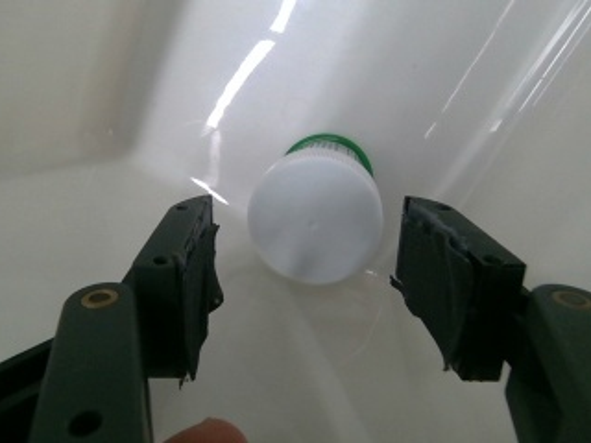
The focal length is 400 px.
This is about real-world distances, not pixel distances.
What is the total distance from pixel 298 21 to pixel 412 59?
1.81 inches

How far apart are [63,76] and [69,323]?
0.410ft

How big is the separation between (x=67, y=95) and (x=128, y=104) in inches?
1.01

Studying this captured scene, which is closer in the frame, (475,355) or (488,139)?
(475,355)

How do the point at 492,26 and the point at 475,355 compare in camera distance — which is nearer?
the point at 475,355

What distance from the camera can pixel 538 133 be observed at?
157 mm

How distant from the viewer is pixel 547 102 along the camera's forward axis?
15.4 cm

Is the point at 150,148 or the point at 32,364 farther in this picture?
the point at 150,148

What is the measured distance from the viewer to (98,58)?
15.8 cm

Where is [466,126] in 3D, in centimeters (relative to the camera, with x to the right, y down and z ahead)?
(6.6, -3.7, 15.9)

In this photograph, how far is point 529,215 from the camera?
16.7 centimetres

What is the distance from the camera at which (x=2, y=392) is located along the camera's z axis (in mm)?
58

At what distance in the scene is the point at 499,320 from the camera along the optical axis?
76 mm

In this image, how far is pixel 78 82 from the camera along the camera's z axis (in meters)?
0.154

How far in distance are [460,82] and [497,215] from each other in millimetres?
56

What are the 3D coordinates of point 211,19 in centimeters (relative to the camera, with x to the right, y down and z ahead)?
(-3.4, -8.1, 15.7)

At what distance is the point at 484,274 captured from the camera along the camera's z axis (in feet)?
0.243
